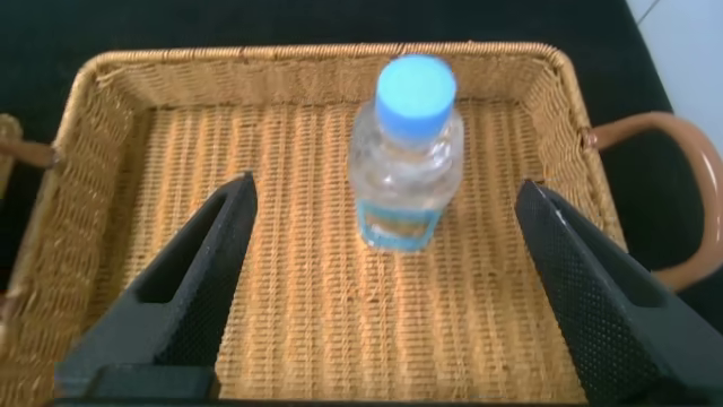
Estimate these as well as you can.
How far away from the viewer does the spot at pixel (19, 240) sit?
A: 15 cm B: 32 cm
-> B
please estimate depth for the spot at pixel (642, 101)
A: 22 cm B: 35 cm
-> B
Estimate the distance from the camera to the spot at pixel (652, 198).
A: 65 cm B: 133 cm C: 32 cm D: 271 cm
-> C
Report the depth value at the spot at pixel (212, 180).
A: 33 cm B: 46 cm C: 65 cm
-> A
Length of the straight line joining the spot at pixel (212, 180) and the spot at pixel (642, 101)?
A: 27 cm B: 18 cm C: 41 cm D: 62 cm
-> C
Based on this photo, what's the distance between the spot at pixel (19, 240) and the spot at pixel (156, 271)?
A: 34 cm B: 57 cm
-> A
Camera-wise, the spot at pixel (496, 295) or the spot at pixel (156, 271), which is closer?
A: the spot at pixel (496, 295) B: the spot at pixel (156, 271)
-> B
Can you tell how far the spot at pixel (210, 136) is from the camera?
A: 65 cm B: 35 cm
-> B
